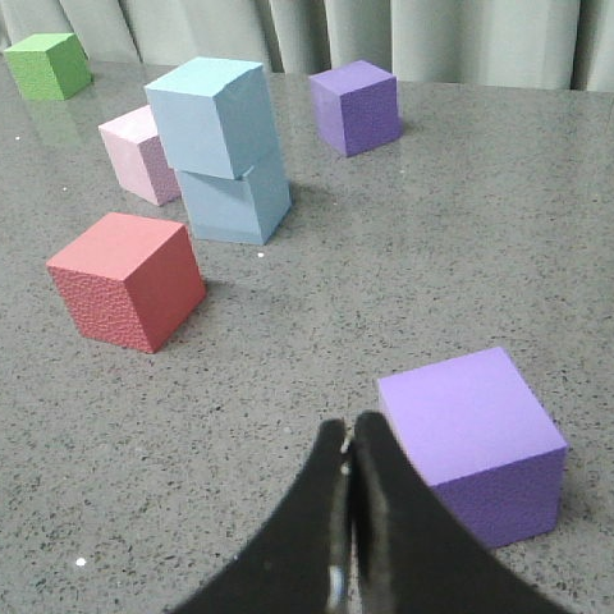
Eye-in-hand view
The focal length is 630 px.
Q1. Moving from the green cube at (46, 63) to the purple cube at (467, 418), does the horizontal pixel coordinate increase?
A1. Yes

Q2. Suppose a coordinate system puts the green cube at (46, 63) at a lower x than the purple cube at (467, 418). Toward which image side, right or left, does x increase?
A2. Right

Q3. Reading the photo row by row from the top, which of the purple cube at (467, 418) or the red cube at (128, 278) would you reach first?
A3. The red cube

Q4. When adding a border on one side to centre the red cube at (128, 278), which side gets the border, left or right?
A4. Left

